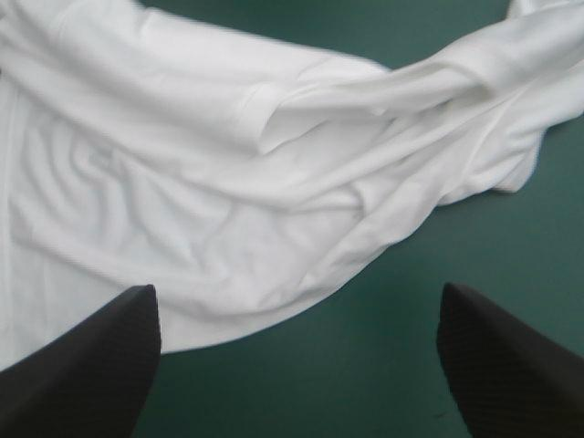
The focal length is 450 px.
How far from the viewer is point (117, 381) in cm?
9.7

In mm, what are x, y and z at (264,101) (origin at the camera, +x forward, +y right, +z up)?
(362, -22, 77)

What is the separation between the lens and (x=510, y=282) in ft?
1.034

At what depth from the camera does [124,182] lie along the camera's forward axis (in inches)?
14.86

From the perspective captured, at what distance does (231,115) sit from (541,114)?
232 millimetres

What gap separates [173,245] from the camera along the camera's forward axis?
0.359 m

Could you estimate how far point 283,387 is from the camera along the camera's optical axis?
0.333 metres

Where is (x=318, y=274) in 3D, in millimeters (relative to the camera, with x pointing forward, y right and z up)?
(337, 20, -57)

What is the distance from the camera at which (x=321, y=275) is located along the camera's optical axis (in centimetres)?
33.7

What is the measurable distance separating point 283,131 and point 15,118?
0.246 m

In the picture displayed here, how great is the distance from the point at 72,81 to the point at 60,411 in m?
0.386

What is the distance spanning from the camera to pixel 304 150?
0.352m

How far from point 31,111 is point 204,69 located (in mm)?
164

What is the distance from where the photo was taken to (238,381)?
1.114ft

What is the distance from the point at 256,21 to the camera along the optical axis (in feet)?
1.240

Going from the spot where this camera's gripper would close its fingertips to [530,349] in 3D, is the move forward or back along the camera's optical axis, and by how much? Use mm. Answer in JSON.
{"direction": "back", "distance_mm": 37}

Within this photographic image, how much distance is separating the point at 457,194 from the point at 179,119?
22.8 cm

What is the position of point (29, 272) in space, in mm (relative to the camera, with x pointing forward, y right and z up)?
(382, -219, -63)

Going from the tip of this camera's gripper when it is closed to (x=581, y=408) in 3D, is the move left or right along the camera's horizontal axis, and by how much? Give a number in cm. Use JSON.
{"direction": "right", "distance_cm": 4.2}

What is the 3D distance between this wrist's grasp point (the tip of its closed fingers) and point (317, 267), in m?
0.217

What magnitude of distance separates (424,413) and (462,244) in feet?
0.395

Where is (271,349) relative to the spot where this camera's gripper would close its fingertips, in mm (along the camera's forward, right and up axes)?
(216, -16, -81)
